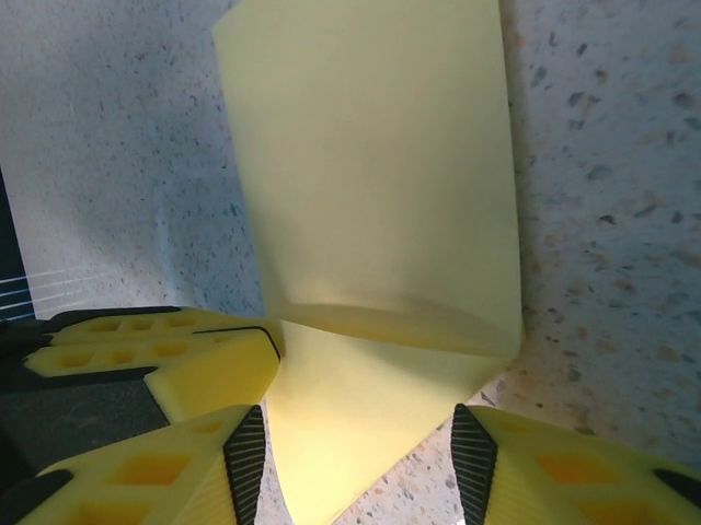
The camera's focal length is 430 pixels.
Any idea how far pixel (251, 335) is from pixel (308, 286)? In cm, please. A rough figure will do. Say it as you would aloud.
two centimetres

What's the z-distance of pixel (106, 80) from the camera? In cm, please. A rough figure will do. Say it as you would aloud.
twenty-two centimetres

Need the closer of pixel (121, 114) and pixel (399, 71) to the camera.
pixel (399, 71)

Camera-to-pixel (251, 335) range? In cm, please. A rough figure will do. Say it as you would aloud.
thirteen centimetres

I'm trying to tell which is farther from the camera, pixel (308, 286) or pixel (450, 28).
pixel (308, 286)

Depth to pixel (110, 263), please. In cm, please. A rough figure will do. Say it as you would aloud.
twenty-eight centimetres

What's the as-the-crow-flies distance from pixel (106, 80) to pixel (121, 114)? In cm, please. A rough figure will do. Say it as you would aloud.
two centimetres

